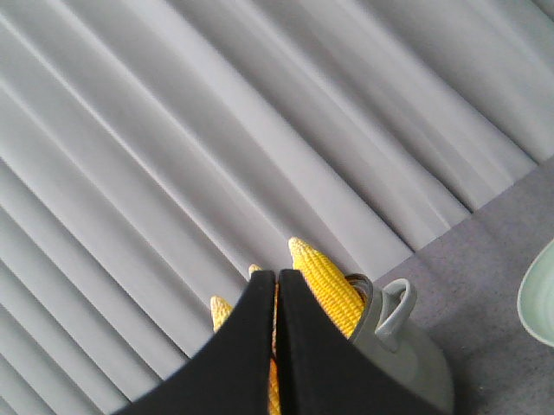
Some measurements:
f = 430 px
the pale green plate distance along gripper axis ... 254 millimeters
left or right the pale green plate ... right
